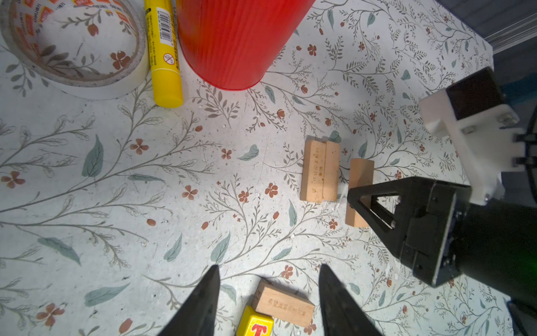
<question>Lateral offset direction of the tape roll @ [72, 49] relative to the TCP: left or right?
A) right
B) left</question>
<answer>B</answer>
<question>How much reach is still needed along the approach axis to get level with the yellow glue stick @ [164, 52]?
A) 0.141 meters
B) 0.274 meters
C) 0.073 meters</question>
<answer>A</answer>
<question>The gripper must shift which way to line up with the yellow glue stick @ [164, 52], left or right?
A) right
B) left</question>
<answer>B</answer>
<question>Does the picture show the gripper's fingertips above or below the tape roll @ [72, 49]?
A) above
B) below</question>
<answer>B</answer>
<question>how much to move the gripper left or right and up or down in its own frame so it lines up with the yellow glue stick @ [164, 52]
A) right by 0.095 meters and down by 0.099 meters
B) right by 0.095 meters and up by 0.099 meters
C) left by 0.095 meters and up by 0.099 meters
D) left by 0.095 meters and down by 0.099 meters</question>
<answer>C</answer>
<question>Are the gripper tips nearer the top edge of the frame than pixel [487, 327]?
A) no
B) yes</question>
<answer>B</answer>
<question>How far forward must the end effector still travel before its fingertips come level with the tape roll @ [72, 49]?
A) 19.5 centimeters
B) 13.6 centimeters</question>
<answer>B</answer>
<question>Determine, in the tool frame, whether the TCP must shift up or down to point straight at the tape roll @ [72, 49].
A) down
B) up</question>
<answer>B</answer>
